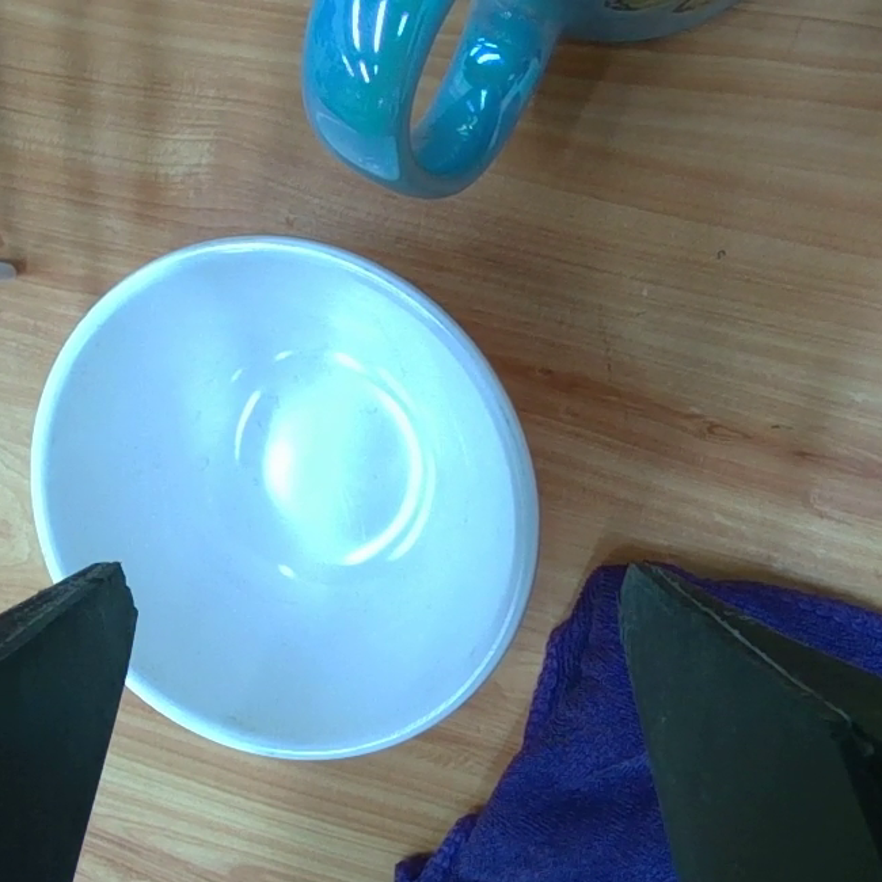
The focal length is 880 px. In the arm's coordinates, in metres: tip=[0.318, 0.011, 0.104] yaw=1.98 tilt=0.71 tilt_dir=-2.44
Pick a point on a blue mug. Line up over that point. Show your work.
Blue mug: at (367, 42)
Spot straight below the gripper: (444, 497)
Offset right in the picture: about 0.003 m
Offset up in the picture: about 0.082 m
Picture right, in the arm's axes = (cos(yaw), sin(yaw)) = (cos(1.98), sin(1.98)) = (-0.398, 0.917)
Picture up, in the arm's axes = (-sin(yaw), cos(yaw)) = (-0.917, -0.398)
Move = offset right * picture right + offset up * picture up = 0.003 * (-0.398, 0.917) + 0.082 * (-0.917, -0.398) = (-0.076, -0.030) m
Goal = tip + move = (0.318, 0.011) + (-0.076, -0.030) = (0.242, -0.019) m
Length of the move = sqrt((-0.076)^2 + (-0.030)^2) = 0.082 m
Lined up already (within 0.02 m)? 0.082 >= 0.02, so no
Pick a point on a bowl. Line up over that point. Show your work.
Bowl: at (282, 459)
Spot straight below the gripper: (444, 497)
Offset right in the picture: about -0.047 m
Offset up in the picture: about 0.005 m
Picture right, in the arm's axes = (cos(yaw), sin(yaw)) = (cos(1.98), sin(1.98)) = (-0.398, 0.917)
Picture up, in the arm's axes = (-sin(yaw), cos(yaw)) = (-0.917, -0.398)
Move = offset right * picture right + offset up * picture up = -0.047 * (-0.398, 0.917) + 0.005 * (-0.917, -0.398) = (0.014, -0.045) m
Goal = tip + move = (0.318, 0.011) + (0.014, -0.045) = (0.332, -0.034) m
Length of the move = sqrt(0.014^2 + (-0.045)^2) = 0.047 m
Lined up already (within 0.02 m)? 0.047 >= 0.02, so no
